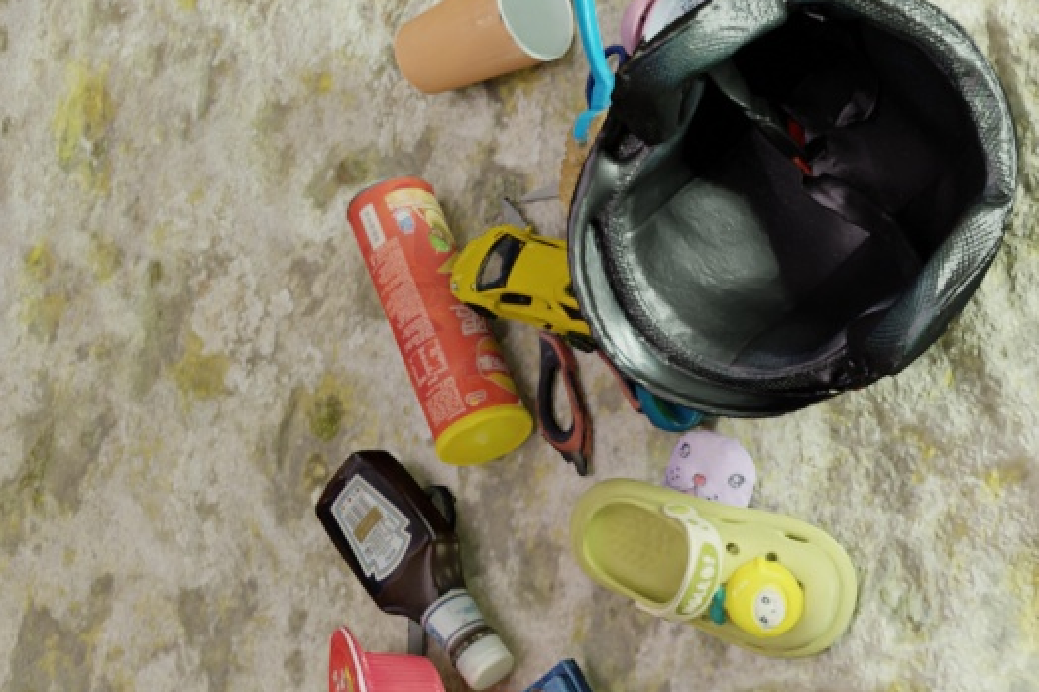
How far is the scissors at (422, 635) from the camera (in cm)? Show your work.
Edge pixels: (447, 485), (421, 654)
Actual span across the line of sight ≈ 12.6 cm
Span in the image = √((447 − 421)² + (654 − 485)²) = 171 px
Focal length ≈ 1820 px
Distance = focal length × actual span / span in the image = 1820 × 12.6 / 171 = 134.1 cm
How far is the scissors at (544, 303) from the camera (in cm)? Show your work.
Edge pixels: (461, 250), (591, 464)
Actual span across the line of sight ≈ 17.8 cm
Span in the image = √((591 − 461)² + (464 − 250)²) = 250 px
Distance = focal length × actual span / span in the image = 1820 × 17.8 / 250 = 129.6 cm
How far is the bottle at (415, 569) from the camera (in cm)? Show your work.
Edge pixels: (348, 457), (497, 685)
Actual span across the line of sight ≈ 19.5 cm
Span in the image = √((497 − 348)² + (685 − 457)²) = 272 px
Distance = focal length × actual span / span in the image = 1820 × 19.5 / 272 = 130.5 cm
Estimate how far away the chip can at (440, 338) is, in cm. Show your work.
Edge pixels: (385, 181), (492, 461)
Actual span across the line of sight ≈ 21.8 cm
Span in the image = √((492 − 385)² + (461 − 181)²) = 300 px
Distance = focal length × actual span / span in the image = 1820 × 21.8 / 300 = 132.3 cm
